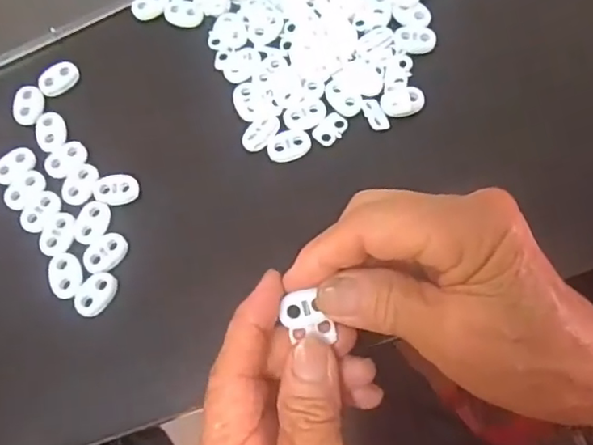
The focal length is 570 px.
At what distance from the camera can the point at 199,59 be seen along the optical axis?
1.035ft

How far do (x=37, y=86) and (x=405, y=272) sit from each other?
227 millimetres

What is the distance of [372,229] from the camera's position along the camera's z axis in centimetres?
20.1

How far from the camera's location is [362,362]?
235 mm

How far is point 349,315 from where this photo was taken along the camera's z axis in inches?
8.61

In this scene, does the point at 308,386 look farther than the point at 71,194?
No

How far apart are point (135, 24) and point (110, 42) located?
1.7 cm

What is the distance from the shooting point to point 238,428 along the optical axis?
0.652 ft

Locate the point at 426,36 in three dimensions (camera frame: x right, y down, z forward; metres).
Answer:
(0.070, -0.100, 0.310)

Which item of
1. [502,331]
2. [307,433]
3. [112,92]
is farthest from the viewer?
[112,92]

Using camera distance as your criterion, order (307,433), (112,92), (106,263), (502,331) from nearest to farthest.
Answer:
(502,331) → (307,433) → (106,263) → (112,92)

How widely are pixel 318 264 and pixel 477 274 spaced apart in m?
0.058

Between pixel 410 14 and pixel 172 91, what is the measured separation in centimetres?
13.7

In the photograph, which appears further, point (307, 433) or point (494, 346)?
point (307, 433)

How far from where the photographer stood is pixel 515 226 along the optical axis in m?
0.187

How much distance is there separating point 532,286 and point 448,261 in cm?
2.7

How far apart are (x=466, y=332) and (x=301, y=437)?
0.237 feet

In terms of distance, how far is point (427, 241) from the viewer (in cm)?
19.2

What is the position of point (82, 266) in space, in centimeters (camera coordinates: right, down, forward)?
(-10.4, 2.1, 28.0)

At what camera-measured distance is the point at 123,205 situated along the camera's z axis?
0.957 feet

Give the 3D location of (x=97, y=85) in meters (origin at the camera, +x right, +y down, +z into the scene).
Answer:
(-0.110, -0.076, 0.317)

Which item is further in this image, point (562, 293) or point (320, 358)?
point (320, 358)

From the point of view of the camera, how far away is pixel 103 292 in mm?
276
